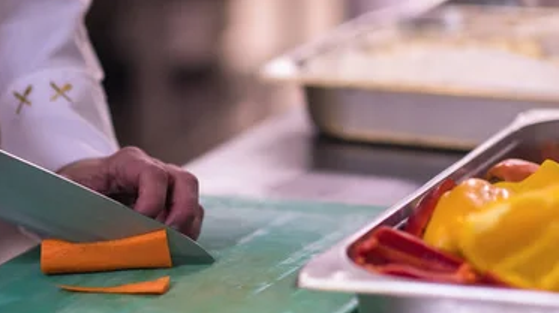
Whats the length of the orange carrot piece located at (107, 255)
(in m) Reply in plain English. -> Best guess, 0.10 m.
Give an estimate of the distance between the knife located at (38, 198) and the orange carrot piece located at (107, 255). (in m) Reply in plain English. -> Estimated: 0.07 m.
